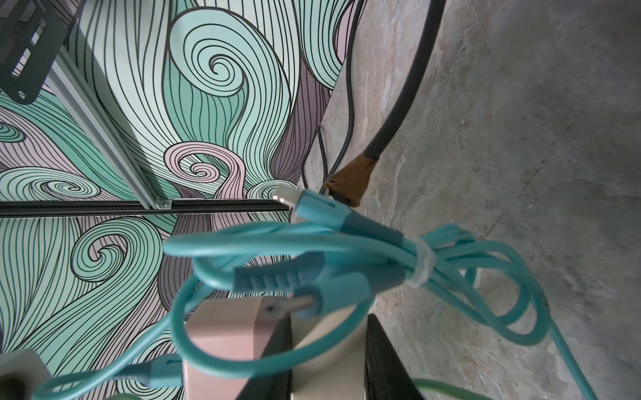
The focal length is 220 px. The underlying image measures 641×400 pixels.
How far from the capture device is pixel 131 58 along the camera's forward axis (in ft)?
1.106

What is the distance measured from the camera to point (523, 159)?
0.125 meters

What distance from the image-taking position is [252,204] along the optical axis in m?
0.745

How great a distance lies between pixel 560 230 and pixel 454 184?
0.063m

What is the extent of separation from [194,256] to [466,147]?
171 mm

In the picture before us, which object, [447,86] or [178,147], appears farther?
[178,147]

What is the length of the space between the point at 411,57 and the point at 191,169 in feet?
1.832

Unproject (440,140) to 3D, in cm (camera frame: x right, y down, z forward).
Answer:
(9.0, -4.2, 17.7)

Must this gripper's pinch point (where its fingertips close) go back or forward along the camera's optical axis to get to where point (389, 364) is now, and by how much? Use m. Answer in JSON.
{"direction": "back", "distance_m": 0.028}

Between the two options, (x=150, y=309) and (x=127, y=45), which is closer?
(x=127, y=45)

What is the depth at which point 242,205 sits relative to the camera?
73.6 cm

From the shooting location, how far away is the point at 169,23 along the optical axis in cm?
30.9

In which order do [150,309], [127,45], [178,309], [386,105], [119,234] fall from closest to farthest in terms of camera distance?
1. [178,309]
2. [386,105]
3. [127,45]
4. [150,309]
5. [119,234]

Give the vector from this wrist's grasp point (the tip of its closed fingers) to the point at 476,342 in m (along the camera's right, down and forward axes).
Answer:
(0.098, 0.038, 0.052)

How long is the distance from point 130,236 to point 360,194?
0.769 m

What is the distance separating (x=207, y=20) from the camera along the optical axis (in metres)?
0.313

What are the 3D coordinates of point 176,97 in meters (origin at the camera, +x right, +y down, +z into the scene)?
(-0.269, -0.167, 0.402)

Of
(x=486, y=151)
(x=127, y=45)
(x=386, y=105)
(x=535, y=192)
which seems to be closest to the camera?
(x=535, y=192)

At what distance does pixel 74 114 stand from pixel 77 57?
81 mm

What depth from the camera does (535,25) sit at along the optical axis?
121mm

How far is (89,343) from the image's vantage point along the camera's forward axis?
0.517 meters

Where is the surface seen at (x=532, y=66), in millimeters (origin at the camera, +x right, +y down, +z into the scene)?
(112, -66, 122)

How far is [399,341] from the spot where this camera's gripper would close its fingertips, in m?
0.161

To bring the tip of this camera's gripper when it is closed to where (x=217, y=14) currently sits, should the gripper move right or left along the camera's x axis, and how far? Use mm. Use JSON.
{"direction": "left", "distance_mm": 151}

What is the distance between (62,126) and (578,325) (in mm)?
691

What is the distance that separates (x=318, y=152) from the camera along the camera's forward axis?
0.455 meters

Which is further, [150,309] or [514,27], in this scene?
[150,309]
